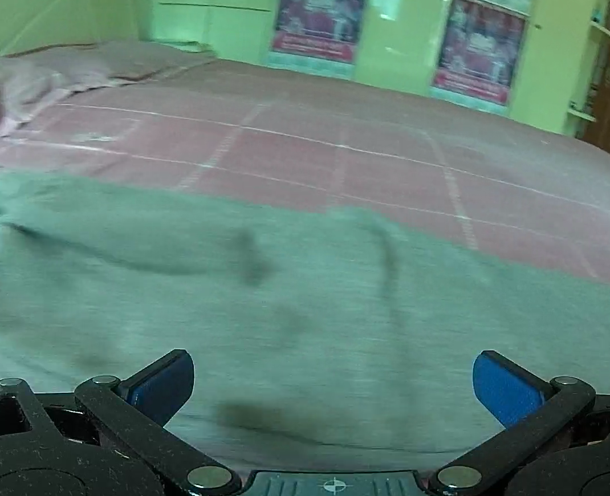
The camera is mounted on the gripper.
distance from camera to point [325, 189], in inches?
18.7 in
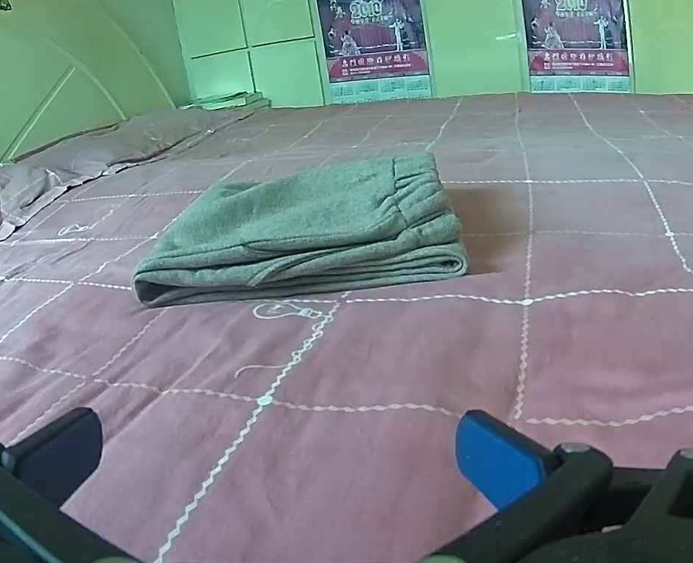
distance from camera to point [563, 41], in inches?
67.8 in
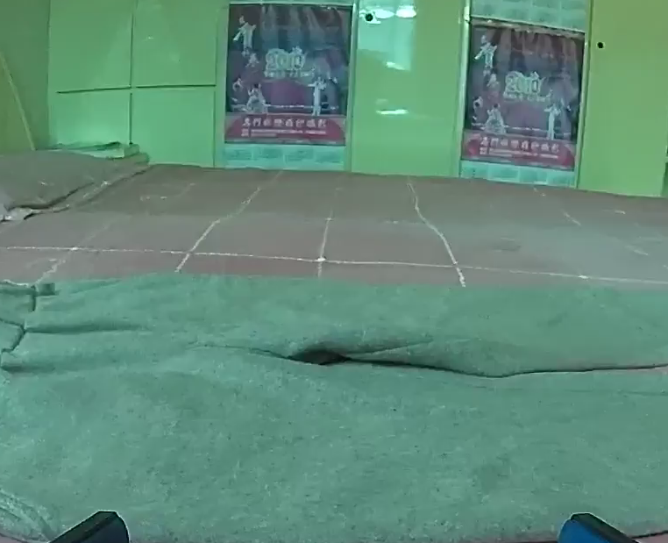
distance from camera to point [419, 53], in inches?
77.4 in
